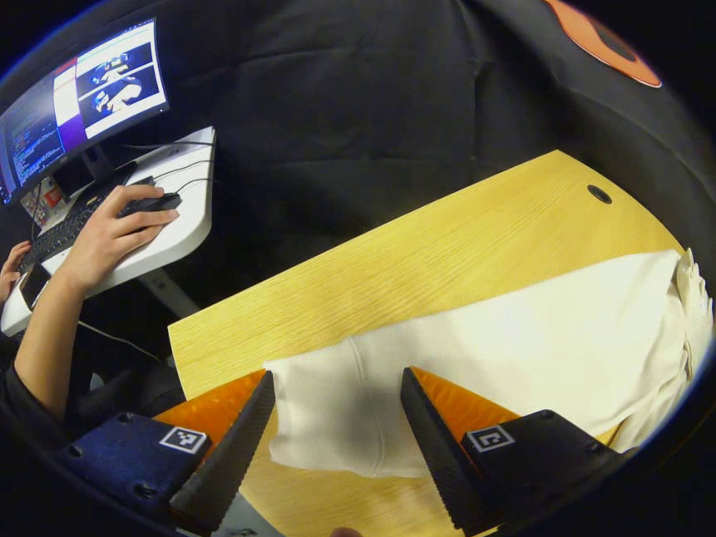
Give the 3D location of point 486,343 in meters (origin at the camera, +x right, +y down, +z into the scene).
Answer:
(0.092, 0.060, 0.166)

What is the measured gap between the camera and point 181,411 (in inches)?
3.14

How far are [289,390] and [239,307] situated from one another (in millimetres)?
88

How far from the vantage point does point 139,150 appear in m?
0.502

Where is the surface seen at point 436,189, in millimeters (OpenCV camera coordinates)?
(247, -277, 775)

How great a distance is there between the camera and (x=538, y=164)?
1.226 feet

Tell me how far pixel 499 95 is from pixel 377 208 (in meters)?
0.560

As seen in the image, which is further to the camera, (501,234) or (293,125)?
(293,125)

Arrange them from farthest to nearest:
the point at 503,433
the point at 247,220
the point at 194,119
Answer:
the point at 247,220 > the point at 194,119 > the point at 503,433

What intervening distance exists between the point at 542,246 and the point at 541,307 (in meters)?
0.089

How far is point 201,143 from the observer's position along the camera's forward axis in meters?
0.451

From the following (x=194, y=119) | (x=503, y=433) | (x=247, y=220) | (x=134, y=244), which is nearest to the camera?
(x=503, y=433)

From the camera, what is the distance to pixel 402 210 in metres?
0.838

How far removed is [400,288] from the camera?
0.205 metres

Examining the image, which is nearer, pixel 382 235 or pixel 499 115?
pixel 382 235

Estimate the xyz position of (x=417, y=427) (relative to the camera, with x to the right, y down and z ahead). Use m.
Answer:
(0.030, 0.088, 0.106)

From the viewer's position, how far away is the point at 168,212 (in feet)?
0.840

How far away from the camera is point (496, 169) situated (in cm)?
71.1

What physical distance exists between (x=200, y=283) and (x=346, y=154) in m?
0.818

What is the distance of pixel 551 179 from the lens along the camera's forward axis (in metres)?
0.334

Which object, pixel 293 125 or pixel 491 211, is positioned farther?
pixel 293 125

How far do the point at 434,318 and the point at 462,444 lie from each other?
0.120 m

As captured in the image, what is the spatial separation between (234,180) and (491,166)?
80.0cm
